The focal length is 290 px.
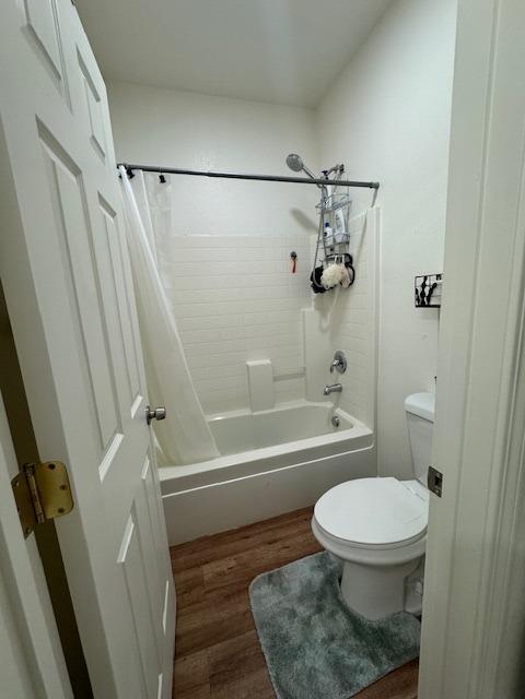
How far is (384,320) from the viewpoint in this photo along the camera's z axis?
1683mm

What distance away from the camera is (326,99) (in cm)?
197

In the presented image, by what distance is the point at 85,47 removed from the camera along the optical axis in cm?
73

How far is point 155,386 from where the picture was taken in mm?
1577

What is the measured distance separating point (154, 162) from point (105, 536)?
7.04 ft

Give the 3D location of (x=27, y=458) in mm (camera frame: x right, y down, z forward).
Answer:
(-350, 162, 429)

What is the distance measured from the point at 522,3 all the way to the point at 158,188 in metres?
1.66

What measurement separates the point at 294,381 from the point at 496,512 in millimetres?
1931

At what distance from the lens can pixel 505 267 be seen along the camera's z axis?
44 centimetres

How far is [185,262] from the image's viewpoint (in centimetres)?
206

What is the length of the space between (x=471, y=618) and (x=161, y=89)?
2.76 metres

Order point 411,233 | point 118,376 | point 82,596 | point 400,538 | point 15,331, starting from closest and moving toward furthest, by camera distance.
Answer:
1. point 15,331
2. point 82,596
3. point 118,376
4. point 400,538
5. point 411,233

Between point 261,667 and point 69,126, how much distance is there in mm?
1658

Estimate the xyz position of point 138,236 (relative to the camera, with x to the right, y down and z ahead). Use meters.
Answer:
(-0.63, -0.58, 1.47)

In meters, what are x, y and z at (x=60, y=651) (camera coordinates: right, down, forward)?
(-0.29, 0.43, 0.41)

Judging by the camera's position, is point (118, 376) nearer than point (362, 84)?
Yes

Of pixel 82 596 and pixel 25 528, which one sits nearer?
pixel 25 528

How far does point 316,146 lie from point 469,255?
217 centimetres

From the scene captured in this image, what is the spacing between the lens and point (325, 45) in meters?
1.58

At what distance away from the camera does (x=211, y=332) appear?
217 centimetres

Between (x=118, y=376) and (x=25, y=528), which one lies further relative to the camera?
(x=118, y=376)

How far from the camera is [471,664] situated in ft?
1.95

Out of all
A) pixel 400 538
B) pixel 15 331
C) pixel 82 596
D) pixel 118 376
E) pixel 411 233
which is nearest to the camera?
pixel 15 331
